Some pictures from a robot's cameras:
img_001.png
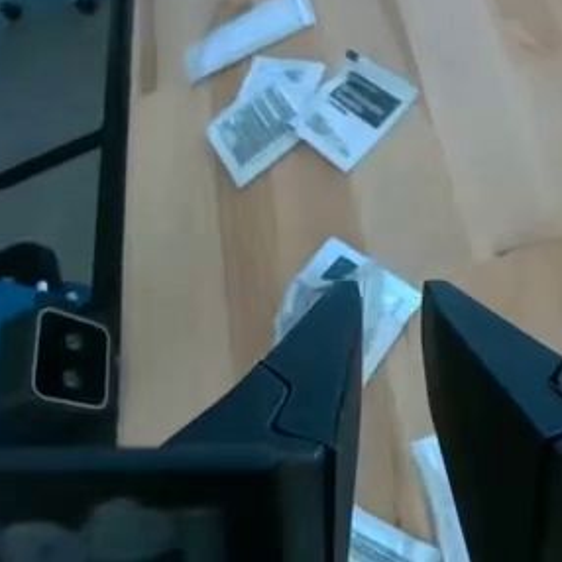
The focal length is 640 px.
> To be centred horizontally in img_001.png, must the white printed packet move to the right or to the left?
left
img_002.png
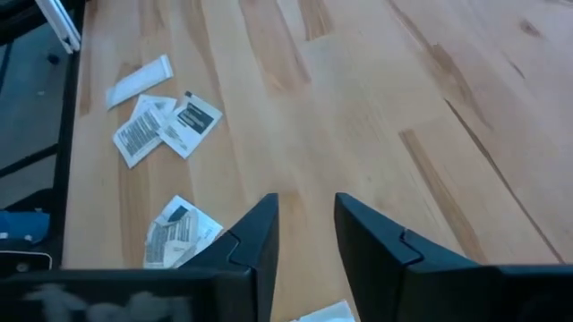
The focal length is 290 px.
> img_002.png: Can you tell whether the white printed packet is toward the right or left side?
left
